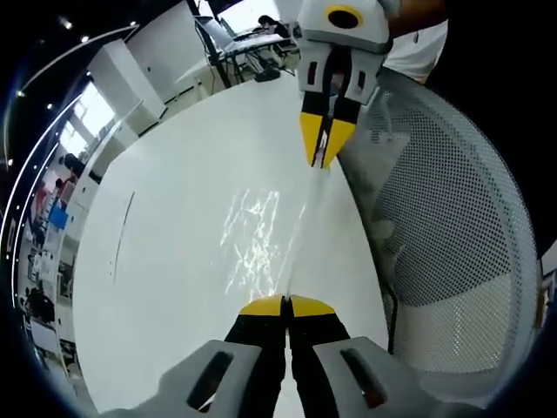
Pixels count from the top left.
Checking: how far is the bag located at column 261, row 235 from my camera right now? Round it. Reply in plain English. It's about 27 centimetres away.
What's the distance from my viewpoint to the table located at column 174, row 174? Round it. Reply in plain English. Its depth is about 42 centimetres.
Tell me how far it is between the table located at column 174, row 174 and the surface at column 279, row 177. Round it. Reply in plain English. It's about 30 centimetres.
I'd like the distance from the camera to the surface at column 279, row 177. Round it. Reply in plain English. Estimated at 31 centimetres.
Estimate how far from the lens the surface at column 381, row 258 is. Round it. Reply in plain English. Approximately 22 centimetres.
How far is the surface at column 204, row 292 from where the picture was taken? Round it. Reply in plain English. Close to 25 centimetres.
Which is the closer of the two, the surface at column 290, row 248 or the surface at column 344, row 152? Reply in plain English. The nearer one is the surface at column 290, row 248.
